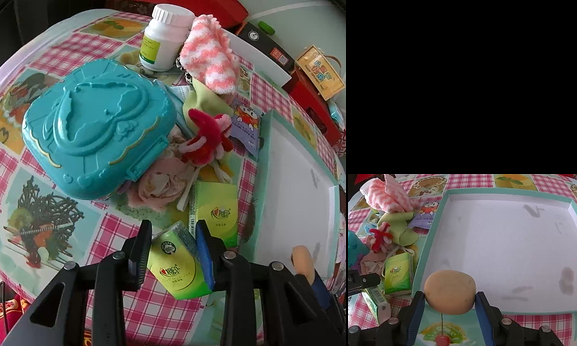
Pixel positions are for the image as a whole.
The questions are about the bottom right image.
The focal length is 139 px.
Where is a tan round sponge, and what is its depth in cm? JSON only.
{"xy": [450, 292], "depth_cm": 11.0}
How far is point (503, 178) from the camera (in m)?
0.296
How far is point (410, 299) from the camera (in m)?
0.193
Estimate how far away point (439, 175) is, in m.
0.362
